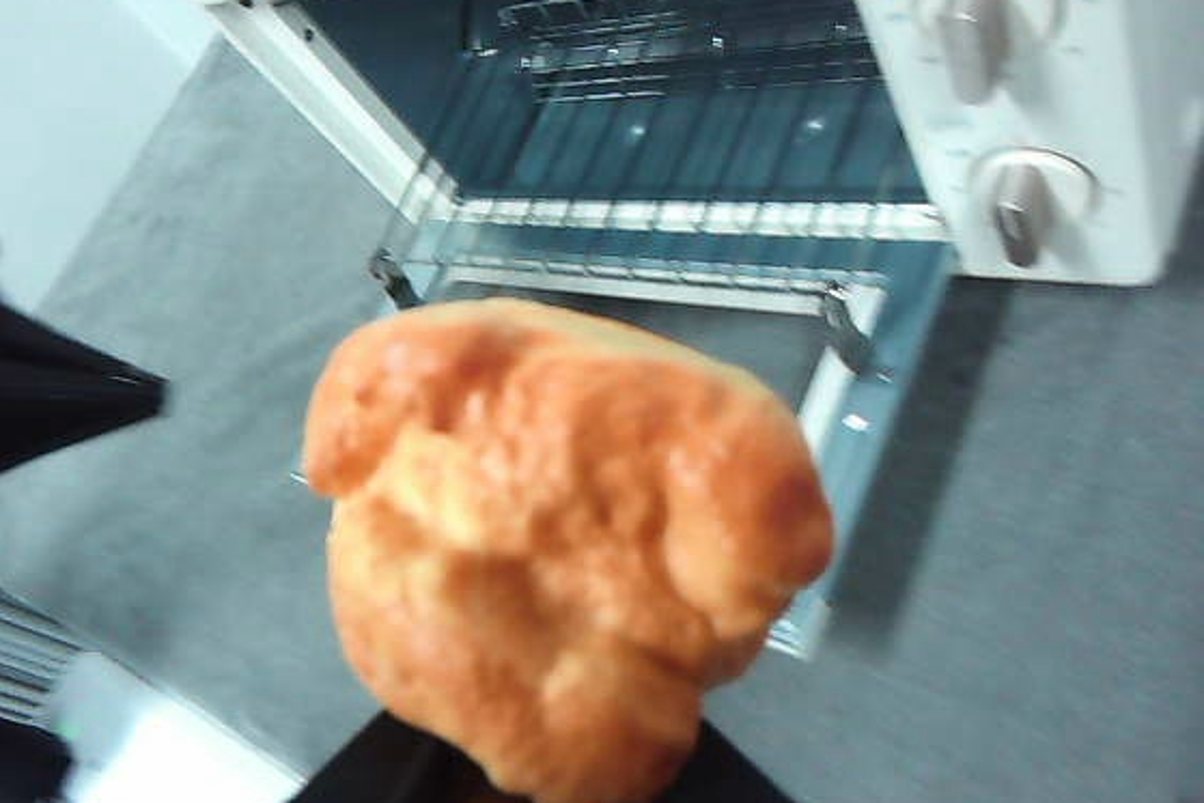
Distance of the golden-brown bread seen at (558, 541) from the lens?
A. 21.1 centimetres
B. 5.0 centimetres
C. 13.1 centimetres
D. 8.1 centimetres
D. 8.1 centimetres
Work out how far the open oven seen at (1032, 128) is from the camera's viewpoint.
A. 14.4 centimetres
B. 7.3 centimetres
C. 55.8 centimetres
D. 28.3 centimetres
D. 28.3 centimetres
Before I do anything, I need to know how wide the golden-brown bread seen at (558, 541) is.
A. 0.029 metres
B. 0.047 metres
B. 0.047 metres
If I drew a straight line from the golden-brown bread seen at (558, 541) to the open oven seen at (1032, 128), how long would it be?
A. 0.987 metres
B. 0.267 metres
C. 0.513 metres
B. 0.267 metres
